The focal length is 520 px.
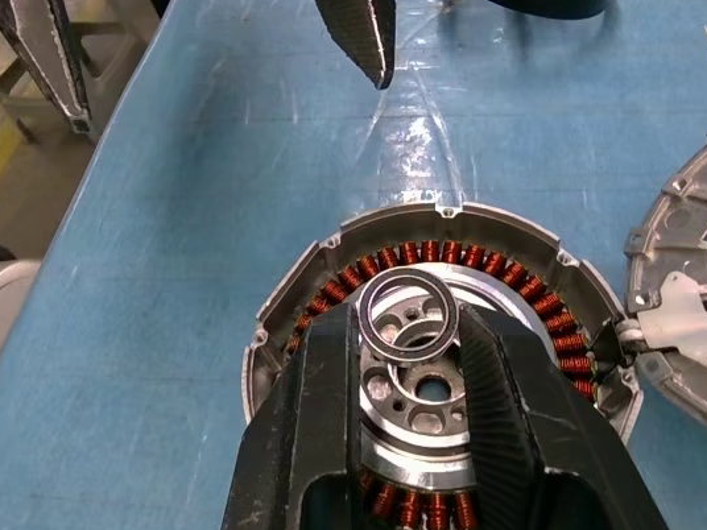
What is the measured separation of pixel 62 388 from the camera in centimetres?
17.4

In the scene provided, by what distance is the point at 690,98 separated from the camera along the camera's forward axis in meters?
0.214

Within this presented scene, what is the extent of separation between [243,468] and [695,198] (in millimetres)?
125

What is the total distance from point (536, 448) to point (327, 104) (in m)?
0.203

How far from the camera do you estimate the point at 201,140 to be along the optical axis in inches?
9.11

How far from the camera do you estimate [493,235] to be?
146mm

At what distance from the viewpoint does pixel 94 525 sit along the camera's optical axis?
15.0 centimetres

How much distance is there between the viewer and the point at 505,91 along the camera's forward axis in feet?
0.748

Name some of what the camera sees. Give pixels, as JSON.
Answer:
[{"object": "small thin ring", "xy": [408, 274]}]

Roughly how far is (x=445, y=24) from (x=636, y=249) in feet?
0.575

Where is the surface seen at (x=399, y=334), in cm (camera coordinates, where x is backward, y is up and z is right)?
(-12.0, -1.6, 1.1)

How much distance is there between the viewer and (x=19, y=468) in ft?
0.527

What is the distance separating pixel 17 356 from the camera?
179 millimetres

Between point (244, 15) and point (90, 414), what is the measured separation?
0.219 m

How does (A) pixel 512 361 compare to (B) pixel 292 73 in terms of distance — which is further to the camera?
(B) pixel 292 73

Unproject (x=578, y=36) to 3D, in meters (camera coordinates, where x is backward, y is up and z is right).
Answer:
(-0.246, 0.108, 0.106)

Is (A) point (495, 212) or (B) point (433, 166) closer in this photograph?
(A) point (495, 212)
